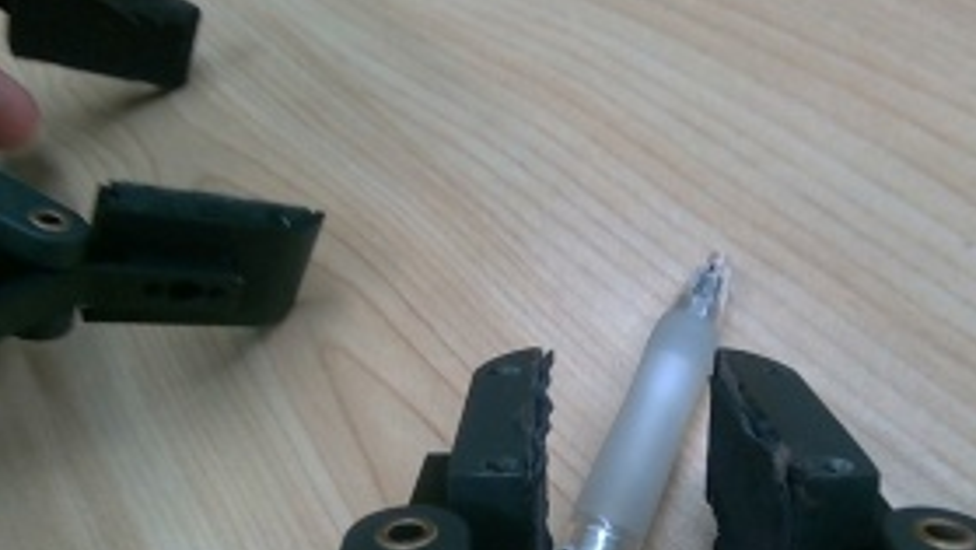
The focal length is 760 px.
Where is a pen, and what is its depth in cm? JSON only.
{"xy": [617, 495], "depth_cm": 11.5}
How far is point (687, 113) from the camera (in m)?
0.17
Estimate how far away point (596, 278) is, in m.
0.15
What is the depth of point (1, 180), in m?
0.11
